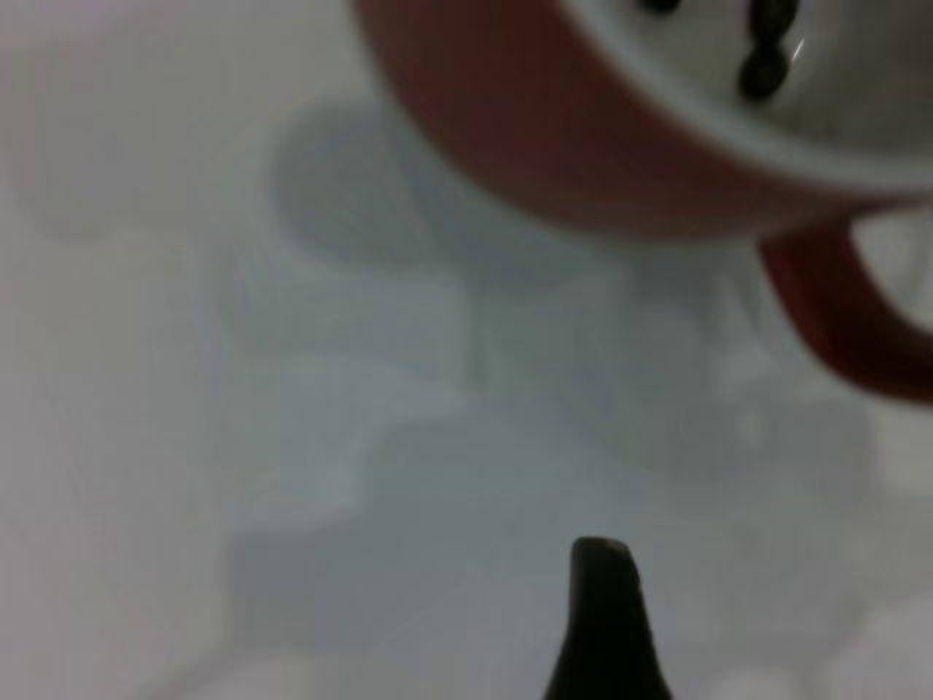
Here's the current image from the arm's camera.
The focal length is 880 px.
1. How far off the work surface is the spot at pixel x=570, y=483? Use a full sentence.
Measured up from the work surface, the spot at pixel x=570, y=483 is at 0.0 centimetres.
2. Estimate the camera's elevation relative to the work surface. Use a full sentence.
The camera is 16.2 centimetres above the work surface.
